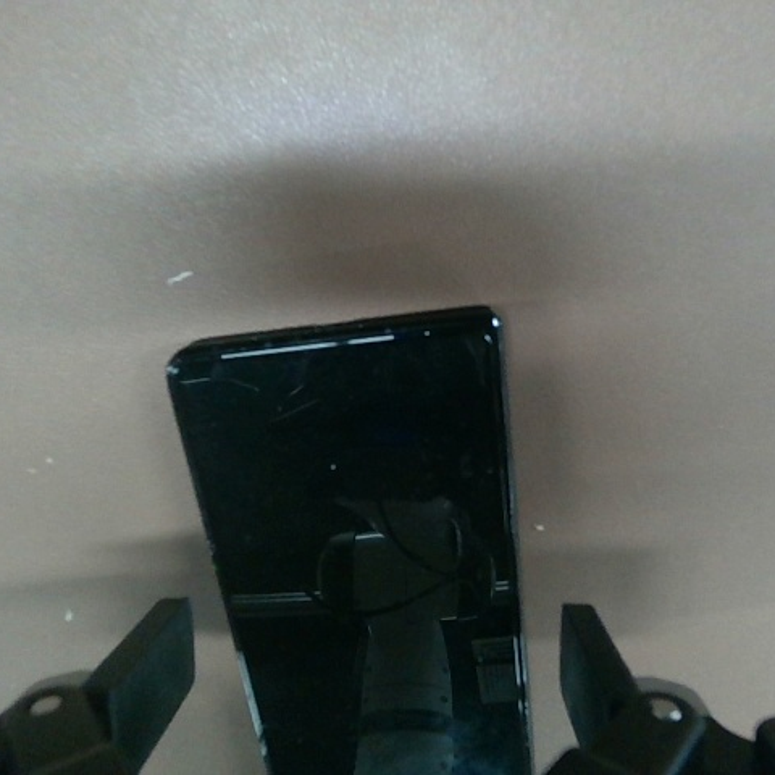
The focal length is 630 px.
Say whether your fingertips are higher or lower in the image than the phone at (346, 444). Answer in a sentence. The fingertips are lower in the image.
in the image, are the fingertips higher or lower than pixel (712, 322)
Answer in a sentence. In the image, the fingertips appear lower than pixel (712, 322).
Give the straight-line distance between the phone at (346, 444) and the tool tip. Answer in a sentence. The phone at (346, 444) is located 58 mm from the end effector's fingertips.
